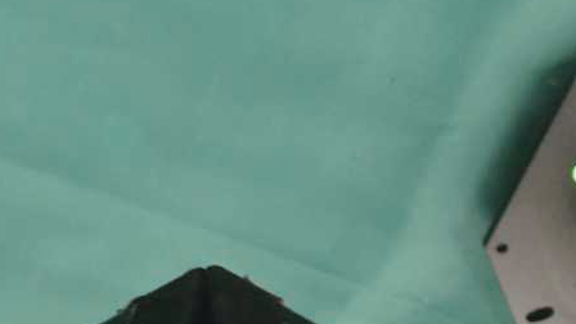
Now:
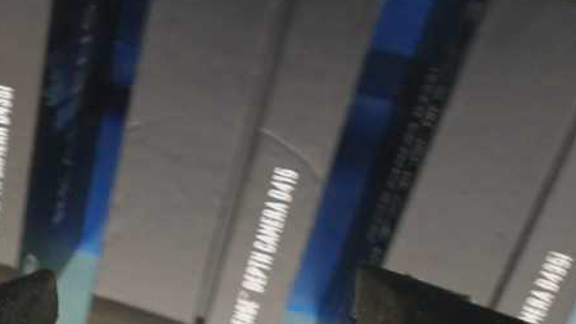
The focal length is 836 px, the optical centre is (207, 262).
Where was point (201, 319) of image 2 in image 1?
out of view
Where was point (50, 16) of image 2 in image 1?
out of view
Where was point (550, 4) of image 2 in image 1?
out of view
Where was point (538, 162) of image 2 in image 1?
out of view
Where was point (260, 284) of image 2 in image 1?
out of view
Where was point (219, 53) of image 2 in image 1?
out of view
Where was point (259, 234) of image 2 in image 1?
out of view
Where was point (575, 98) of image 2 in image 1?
out of view
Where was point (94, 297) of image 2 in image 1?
out of view
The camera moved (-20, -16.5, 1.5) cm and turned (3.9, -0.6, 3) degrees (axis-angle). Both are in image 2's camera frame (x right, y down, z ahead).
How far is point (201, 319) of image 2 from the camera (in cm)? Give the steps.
Match in image 1: out of view, so can't triangulate
Depth ≈ 23.7 cm
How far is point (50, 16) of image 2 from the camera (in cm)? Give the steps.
Match in image 1: out of view, so can't triangulate
Depth ≈ 21.2 cm
